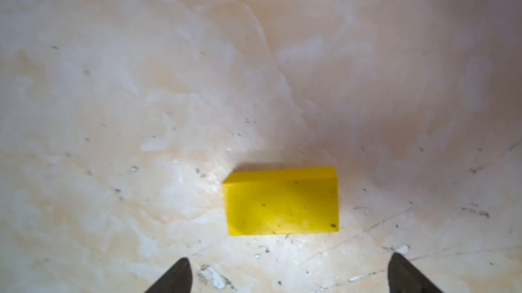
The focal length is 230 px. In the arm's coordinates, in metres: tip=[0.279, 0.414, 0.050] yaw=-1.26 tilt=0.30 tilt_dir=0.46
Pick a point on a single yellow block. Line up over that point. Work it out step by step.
Single yellow block: at (281, 203)
Where the gripper would land: (288, 238)
Gap right in the picture: about -0.004 m
Gap up in the picture: about 0.018 m
Picture right, in the arm's axes = (cos(yaw), sin(yaw)) = (cos(-1.26), sin(-1.26)) = (0.306, -0.952)
Picture up, in the arm's axes = (-sin(yaw), cos(yaw)) = (0.952, 0.306)
Move = gap right * picture right + gap up * picture up = -0.004 * (0.306, -0.952) + 0.018 * (0.952, 0.306) = (0.016, 0.009) m
Target = tip + move = (0.279, 0.414) + (0.016, 0.009) = (0.295, 0.423) m
Distance to move = sqrt(0.016^2 + 0.009^2) = 0.018 m
Lined up to begin with (within 0.02 m)? 0.018 < 0.02, so yes
